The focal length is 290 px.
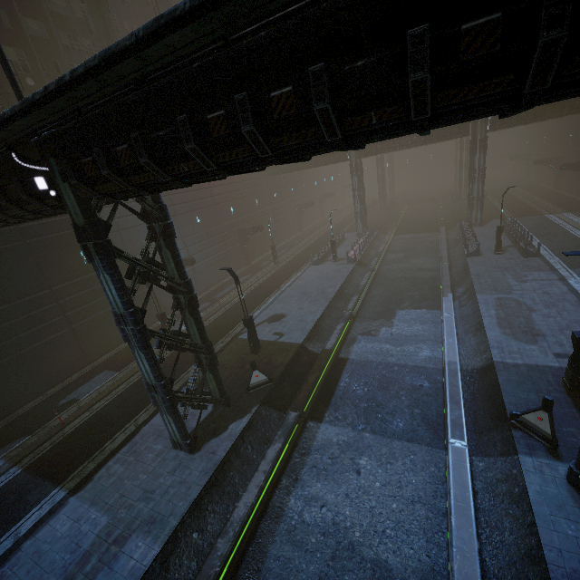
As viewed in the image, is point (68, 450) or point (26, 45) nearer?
point (68, 450)

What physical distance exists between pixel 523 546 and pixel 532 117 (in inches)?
1422

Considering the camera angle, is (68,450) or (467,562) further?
(68,450)

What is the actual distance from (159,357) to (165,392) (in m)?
1.51

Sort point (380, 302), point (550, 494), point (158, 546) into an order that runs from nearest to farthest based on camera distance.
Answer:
point (550, 494) < point (158, 546) < point (380, 302)

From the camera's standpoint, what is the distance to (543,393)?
455 inches

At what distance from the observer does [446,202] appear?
57.1 meters

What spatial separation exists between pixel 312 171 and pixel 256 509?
5732 cm

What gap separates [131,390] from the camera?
17.0 m

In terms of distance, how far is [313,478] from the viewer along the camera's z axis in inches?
443

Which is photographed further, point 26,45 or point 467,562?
point 26,45

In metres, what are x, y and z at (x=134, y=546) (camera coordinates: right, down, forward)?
(-4.92, 8.10, 9.18)

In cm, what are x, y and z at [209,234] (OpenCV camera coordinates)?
(-879, -611, 3180)

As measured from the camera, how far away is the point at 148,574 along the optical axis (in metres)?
8.54

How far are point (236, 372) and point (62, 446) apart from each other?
870 cm

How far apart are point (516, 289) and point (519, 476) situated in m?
14.3

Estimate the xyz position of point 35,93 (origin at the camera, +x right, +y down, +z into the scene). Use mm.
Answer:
(-4780, -3689, 5453)

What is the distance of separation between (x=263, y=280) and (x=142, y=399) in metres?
17.5

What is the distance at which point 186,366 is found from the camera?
18.2m

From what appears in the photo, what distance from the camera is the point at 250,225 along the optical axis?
38875 millimetres

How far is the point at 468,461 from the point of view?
32.9ft

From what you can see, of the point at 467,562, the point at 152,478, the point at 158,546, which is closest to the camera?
the point at 467,562

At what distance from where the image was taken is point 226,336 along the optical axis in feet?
68.7
